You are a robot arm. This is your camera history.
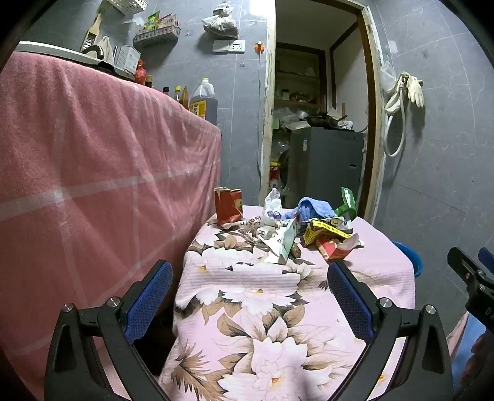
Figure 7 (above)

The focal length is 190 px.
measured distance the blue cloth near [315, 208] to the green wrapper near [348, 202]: 80 mm.
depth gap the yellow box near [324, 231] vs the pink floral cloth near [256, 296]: 84 mm.
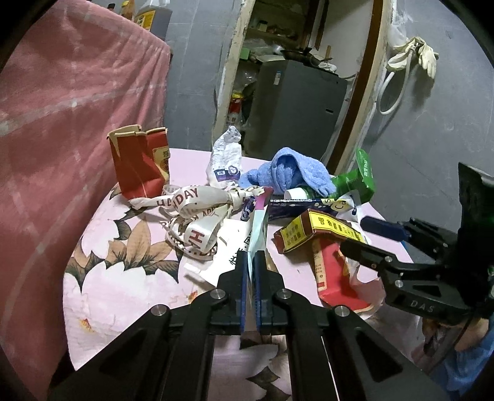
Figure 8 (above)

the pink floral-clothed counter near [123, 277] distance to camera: 120 mm.
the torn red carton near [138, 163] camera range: 163 mm.
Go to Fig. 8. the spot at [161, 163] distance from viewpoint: 194 mm.
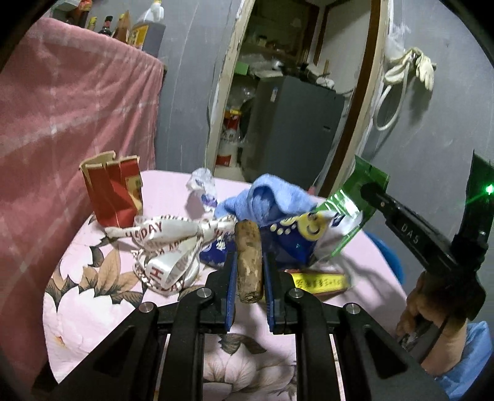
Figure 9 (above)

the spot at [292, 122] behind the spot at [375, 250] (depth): 808 mm.
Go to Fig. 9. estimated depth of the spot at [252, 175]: 1390 mm.
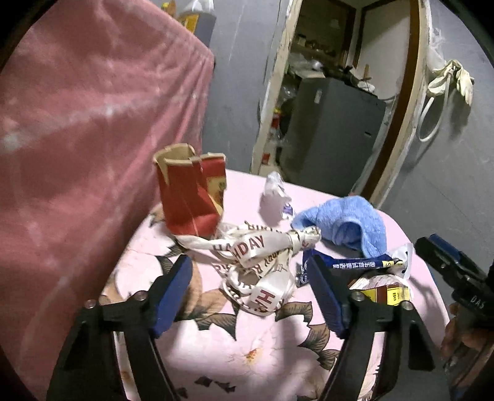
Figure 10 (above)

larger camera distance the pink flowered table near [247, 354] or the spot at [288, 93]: The spot at [288, 93].
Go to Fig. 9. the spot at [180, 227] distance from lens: 174 mm.
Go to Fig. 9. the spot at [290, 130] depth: 1107 mm.
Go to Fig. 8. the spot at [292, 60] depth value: 844 mm.
